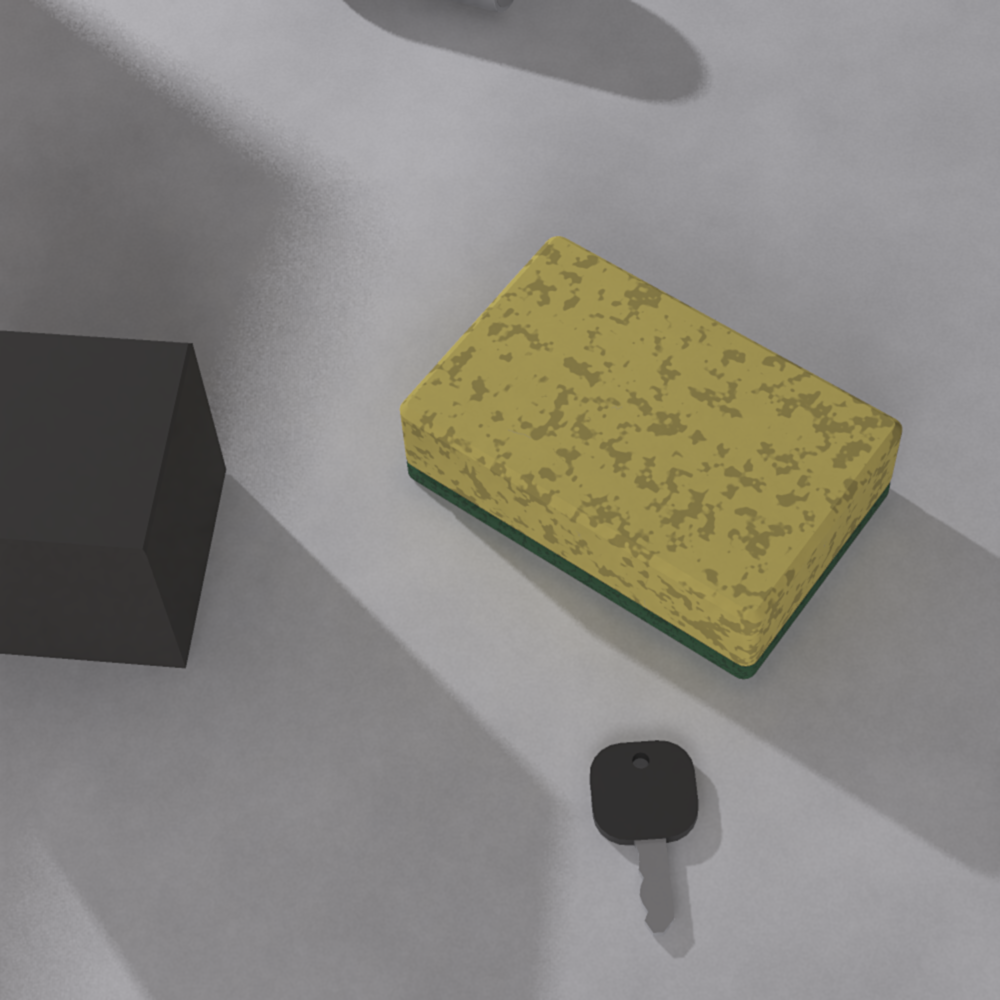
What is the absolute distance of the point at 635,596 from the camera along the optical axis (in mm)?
509

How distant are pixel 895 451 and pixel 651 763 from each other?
0.313 ft

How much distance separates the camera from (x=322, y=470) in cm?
54.4

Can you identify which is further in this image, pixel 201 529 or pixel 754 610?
pixel 201 529

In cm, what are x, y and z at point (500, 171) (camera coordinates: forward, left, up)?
(59.3, 0.0, 9.1)

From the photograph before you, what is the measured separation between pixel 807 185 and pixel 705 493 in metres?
0.126

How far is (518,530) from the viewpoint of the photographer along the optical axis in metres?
0.525

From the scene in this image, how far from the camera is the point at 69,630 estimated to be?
504 millimetres

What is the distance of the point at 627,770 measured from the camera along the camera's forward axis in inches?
19.44

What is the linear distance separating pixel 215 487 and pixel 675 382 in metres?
0.117

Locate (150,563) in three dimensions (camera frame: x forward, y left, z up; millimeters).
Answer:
(473, 77, -14)

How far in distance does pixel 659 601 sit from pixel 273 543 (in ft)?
0.324

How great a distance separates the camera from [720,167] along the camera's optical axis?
59.1 cm

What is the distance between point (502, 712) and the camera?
50.6 cm

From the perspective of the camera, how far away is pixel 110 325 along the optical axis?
22.43 inches

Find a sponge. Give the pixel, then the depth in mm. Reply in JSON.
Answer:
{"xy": [650, 453], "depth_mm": 506}

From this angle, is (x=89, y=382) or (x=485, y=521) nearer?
(x=89, y=382)
